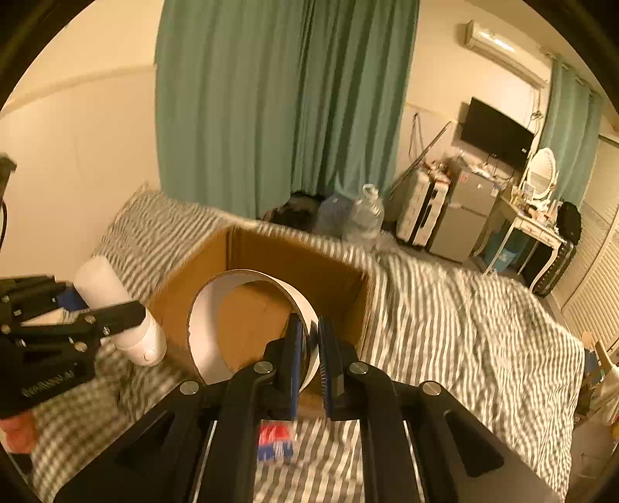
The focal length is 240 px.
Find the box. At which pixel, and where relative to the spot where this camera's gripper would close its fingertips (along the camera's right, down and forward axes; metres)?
(263, 310), offset (-0.088, 0.058, 0.318)

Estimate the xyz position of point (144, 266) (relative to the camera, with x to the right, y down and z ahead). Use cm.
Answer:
(-39.6, 1.3, 47.8)

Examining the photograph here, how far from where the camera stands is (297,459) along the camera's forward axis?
258 mm

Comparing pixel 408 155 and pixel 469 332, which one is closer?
pixel 469 332

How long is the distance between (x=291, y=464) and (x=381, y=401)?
0.318 meters

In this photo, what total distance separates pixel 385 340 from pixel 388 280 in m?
0.172

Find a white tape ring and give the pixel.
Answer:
(209,325)

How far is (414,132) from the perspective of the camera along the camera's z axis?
1717 mm

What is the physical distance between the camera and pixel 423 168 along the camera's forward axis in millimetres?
1809

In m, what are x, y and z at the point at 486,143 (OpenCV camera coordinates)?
(1.571, -1.036, 1.484)

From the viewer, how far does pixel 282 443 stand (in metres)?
0.250

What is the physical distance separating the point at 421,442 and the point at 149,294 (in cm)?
52.8

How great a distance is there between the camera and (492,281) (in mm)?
634

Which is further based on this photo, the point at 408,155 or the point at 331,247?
the point at 408,155

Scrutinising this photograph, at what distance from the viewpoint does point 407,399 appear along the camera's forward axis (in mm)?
67

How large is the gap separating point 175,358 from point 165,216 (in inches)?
21.13

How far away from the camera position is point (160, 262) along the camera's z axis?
502 mm

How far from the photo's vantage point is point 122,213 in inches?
23.39

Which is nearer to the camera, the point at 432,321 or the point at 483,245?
the point at 432,321
